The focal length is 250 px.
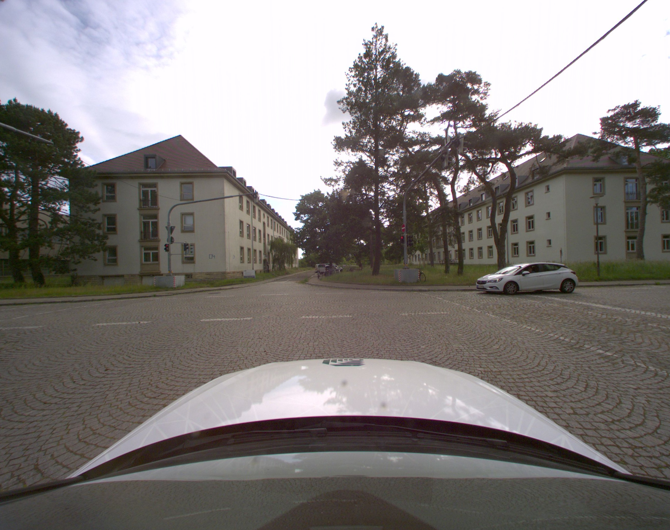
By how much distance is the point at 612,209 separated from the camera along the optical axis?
30.0 meters

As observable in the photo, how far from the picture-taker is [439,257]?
6512cm

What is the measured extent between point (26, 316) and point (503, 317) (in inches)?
622

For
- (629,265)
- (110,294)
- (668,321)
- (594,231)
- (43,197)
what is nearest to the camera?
(668,321)

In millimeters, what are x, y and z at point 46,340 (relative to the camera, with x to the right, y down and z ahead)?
(-6606, 1705, 5647)

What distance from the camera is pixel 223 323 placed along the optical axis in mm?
6861

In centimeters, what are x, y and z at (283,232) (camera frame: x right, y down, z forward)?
(-1437, -780, 6381)

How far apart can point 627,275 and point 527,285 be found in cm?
1138

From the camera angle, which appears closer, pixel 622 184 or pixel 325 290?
pixel 325 290

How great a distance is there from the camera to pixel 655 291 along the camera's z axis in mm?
11258

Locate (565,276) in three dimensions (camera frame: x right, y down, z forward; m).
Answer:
(10.34, 0.58, 11.49)

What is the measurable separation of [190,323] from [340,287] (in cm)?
1146

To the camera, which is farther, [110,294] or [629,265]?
[629,265]

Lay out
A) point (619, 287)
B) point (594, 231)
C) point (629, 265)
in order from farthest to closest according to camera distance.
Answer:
point (594, 231), point (629, 265), point (619, 287)

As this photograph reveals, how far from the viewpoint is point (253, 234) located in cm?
3954

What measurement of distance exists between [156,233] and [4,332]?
28385 mm

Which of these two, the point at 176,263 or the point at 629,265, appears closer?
the point at 629,265

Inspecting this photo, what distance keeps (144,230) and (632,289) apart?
40986mm

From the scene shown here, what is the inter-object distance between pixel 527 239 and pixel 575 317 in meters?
35.9

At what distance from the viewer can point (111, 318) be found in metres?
7.98

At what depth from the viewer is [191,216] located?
28.5m

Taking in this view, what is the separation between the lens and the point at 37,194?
76.7 feet

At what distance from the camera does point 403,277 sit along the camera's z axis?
17.3 meters
